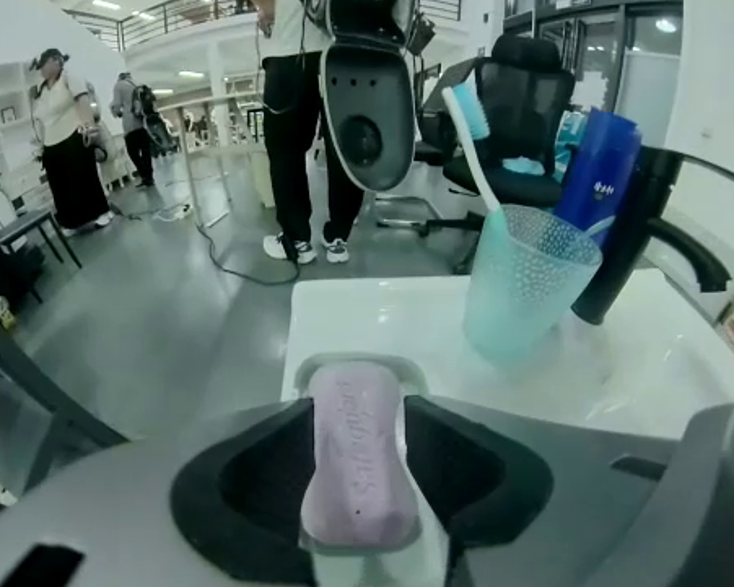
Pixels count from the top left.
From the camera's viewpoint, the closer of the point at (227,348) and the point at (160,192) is the point at (227,348).
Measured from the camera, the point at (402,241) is 129.4 centimeters away.
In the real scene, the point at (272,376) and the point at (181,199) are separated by 202.6 centimeters, point to point.
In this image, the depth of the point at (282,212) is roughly 98.0 centimeters.
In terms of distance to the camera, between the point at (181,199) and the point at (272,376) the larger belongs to the point at (181,199).
